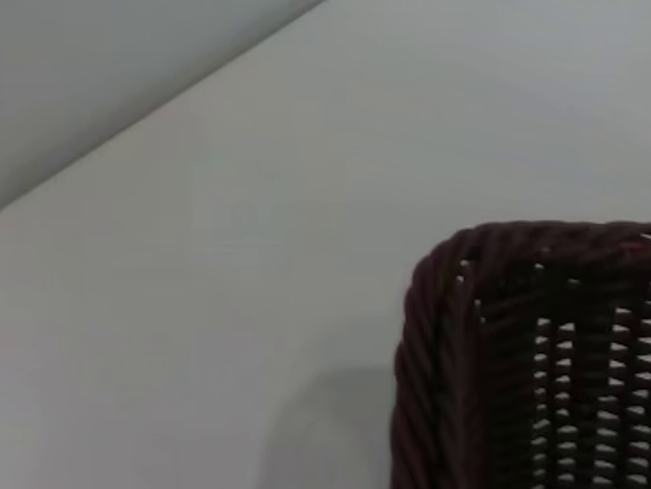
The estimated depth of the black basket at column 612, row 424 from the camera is 36.7 cm.
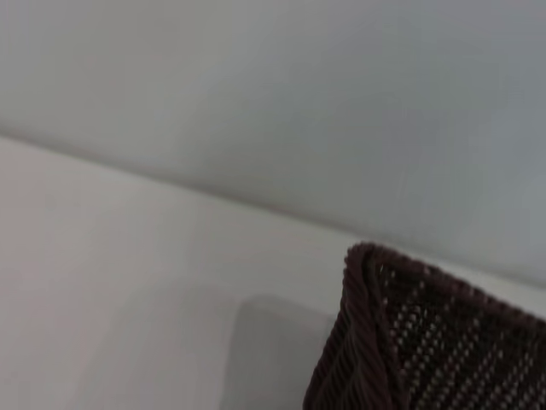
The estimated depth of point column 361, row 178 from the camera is 50.3 cm.
